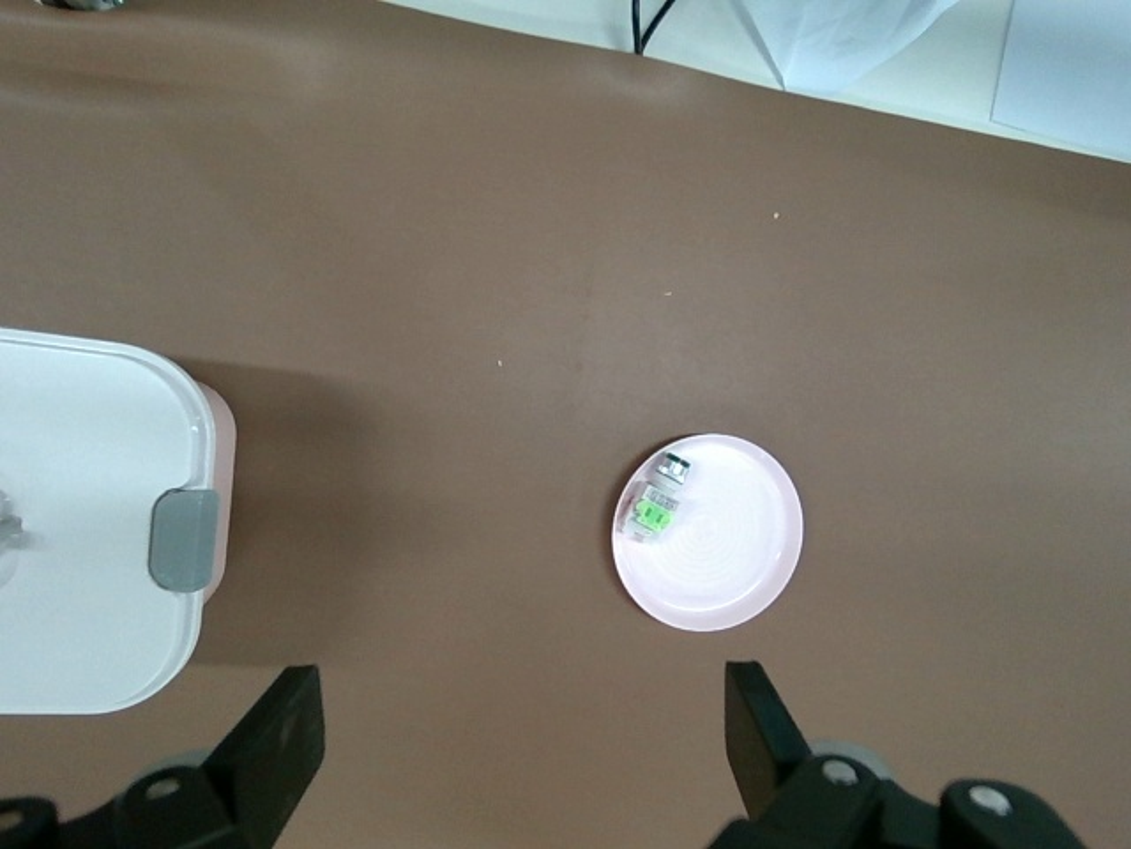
Is it wrong to say that the grey latch sits left of the switch from the camera's point of view? no
If a spotlight sweeping sideways lit the switch first and then the grey latch, which way was it moving, left or right? left
